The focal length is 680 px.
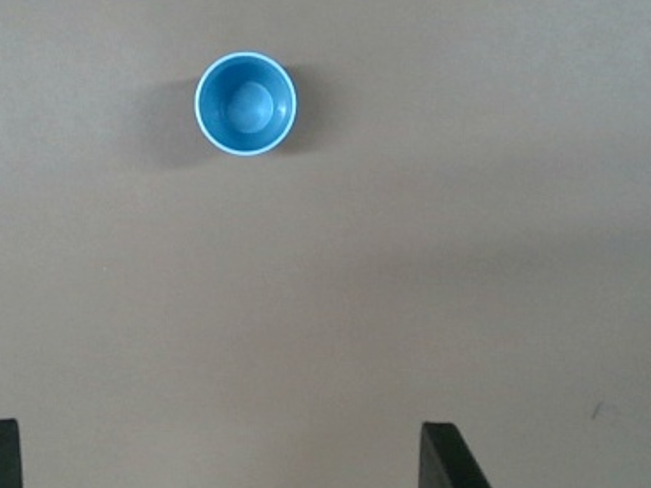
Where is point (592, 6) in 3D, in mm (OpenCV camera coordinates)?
(244, -219, 632)

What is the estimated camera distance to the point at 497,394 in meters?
0.69

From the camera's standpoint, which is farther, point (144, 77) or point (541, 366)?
point (541, 366)

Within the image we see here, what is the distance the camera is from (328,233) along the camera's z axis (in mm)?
641

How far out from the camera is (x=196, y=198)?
2.039 feet

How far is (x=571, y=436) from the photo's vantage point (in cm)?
70.2

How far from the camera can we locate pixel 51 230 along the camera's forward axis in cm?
61.1

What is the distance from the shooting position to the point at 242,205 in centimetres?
62.8

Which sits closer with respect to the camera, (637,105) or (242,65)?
(242,65)

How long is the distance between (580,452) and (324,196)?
362mm

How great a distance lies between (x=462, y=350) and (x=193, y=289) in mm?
266

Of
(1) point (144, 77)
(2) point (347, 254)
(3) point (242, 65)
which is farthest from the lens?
(2) point (347, 254)

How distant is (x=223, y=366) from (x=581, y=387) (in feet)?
1.15

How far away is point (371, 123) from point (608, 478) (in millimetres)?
428

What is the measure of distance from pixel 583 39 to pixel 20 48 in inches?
20.29

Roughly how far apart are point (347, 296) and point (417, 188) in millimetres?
122

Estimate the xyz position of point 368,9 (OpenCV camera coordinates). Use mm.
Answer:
(38, -213, 610)

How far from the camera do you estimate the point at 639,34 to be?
64.2 cm

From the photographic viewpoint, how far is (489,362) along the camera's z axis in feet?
2.23

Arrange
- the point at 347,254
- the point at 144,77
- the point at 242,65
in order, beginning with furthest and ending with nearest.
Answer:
the point at 347,254 → the point at 144,77 → the point at 242,65

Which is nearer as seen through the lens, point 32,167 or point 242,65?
point 242,65

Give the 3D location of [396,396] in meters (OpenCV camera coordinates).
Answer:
(0.067, 0.147, 0.676)

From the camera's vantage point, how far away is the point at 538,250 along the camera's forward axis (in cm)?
66.6
